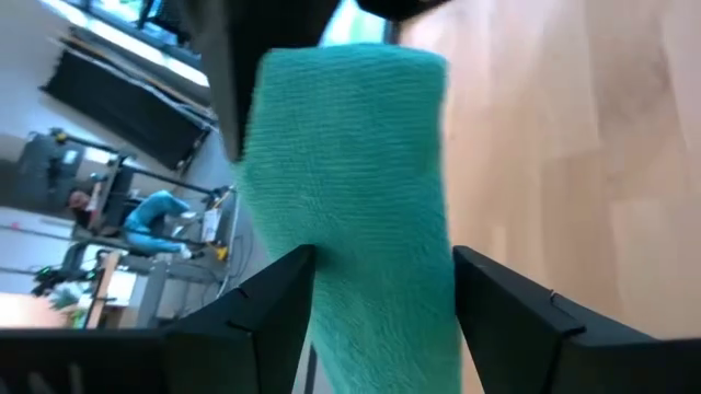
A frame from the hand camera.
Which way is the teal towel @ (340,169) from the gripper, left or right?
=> left
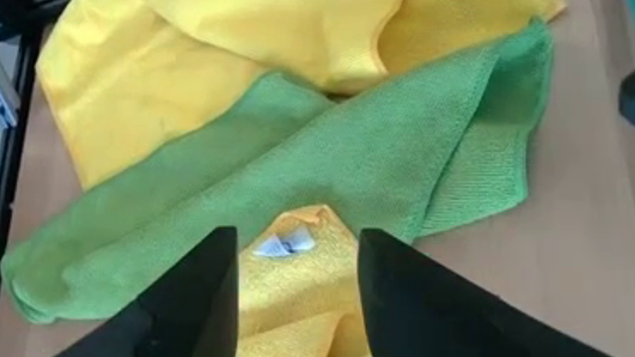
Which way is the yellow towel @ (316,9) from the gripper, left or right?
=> right
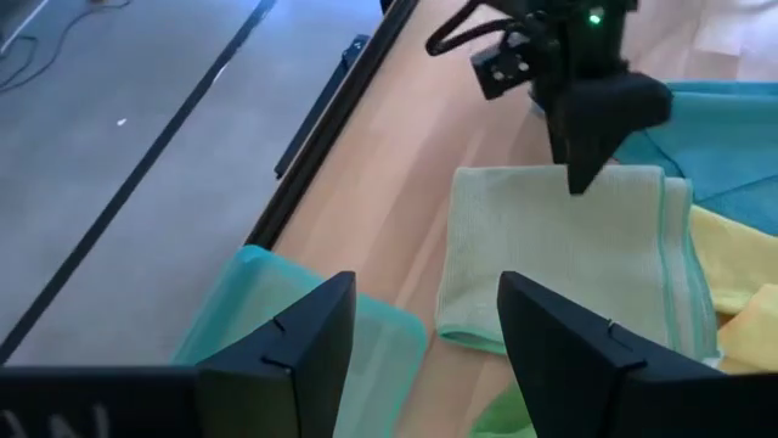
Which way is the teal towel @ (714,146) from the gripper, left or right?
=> right
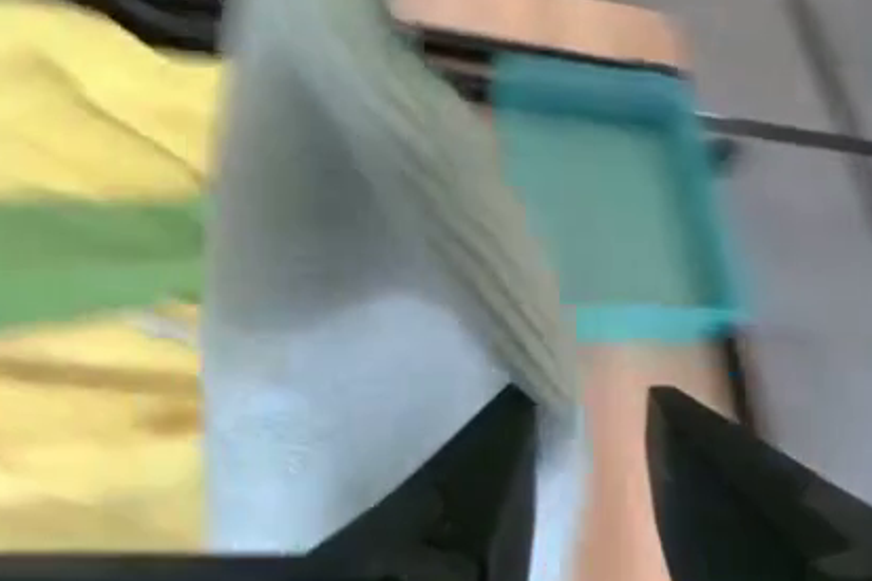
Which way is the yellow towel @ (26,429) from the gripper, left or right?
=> left
